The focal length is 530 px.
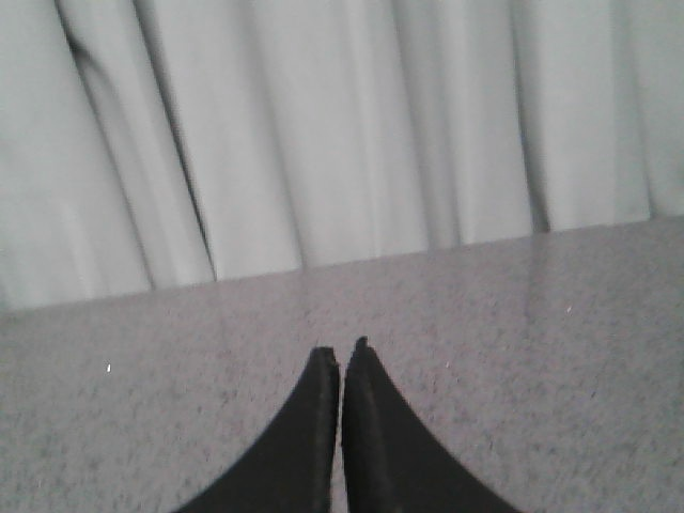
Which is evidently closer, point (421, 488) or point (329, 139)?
point (421, 488)

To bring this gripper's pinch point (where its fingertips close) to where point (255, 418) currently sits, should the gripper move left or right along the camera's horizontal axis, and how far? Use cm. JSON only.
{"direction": "left", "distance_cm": 6.1}

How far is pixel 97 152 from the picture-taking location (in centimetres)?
55.8

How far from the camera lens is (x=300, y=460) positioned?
72 mm

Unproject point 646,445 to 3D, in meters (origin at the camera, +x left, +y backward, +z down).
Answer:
(-0.177, -0.310, 0.122)

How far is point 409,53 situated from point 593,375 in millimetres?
385

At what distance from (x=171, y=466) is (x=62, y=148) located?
0.36 metres

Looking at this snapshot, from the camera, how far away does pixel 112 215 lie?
0.58 meters

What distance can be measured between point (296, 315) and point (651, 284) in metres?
0.34

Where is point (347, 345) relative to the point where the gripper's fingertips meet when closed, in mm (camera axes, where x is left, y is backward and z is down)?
(-5, -335, 62)

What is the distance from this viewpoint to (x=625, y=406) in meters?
0.34

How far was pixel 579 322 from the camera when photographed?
1.472 feet

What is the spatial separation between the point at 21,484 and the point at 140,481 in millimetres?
80

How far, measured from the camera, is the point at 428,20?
0.58m

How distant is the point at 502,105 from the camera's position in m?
0.61

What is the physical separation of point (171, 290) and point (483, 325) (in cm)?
35.1

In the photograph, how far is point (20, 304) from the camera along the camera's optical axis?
60.0 centimetres

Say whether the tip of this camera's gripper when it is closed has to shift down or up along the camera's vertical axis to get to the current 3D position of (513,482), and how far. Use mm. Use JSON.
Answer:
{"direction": "down", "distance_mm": 103}

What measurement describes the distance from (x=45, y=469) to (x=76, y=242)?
29.2cm

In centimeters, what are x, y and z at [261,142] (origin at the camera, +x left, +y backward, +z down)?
(9.0, -57.8, -10.2)

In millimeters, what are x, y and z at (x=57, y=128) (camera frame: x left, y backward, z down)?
(289, -538, -108)

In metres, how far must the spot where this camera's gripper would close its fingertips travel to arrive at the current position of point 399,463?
0.04

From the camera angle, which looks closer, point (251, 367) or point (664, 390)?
point (664, 390)

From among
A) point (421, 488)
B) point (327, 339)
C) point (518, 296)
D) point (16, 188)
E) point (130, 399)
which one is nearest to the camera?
point (421, 488)

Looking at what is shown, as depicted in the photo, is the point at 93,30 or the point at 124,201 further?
the point at 124,201

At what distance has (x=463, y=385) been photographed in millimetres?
382

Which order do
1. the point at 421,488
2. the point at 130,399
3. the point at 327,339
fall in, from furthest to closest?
the point at 327,339, the point at 130,399, the point at 421,488
